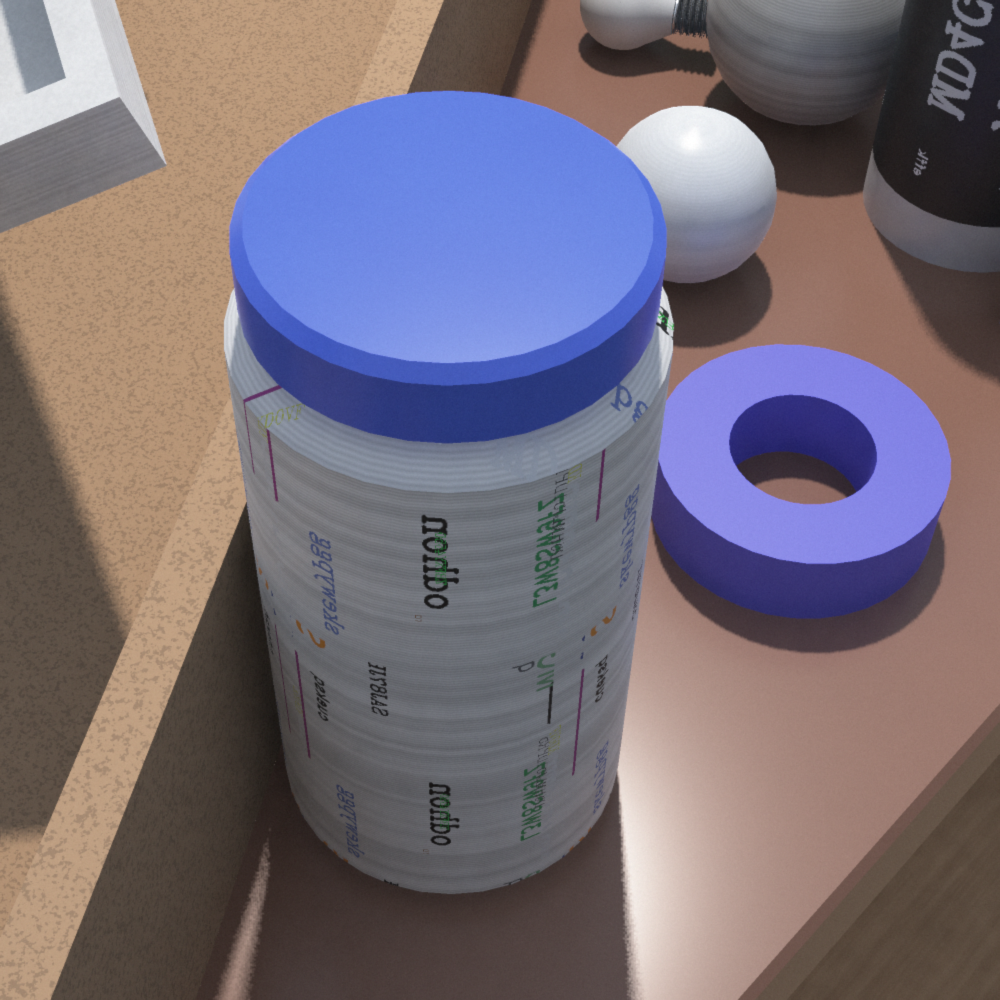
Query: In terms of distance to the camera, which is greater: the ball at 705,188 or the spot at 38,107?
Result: ball at 705,188
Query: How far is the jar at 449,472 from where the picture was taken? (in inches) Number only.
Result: 9.1
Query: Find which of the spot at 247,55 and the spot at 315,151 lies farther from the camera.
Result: spot at 247,55
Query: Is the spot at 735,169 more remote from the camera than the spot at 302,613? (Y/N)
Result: Y
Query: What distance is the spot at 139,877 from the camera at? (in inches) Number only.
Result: 10.4
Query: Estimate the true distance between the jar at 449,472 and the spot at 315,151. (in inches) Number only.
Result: 2.0
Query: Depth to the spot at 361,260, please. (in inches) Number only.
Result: 9.1
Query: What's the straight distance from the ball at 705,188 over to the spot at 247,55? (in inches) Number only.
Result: 6.1
